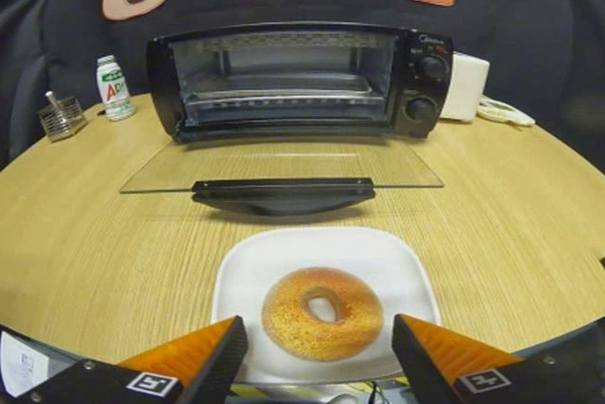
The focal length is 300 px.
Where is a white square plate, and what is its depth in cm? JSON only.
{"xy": [266, 262], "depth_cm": 22.5}
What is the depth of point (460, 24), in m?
0.640
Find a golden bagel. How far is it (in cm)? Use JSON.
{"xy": [322, 314], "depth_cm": 18.7}
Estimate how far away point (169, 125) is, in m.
0.346
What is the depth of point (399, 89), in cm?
31.5
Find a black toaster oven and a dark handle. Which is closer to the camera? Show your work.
Black toaster oven: pixel (299, 80), depth ≈ 41.0 cm
Dark handle: pixel (282, 195), depth ≈ 24.1 cm
Depths: 24.1 < 41.0
Closer to the camera: dark handle
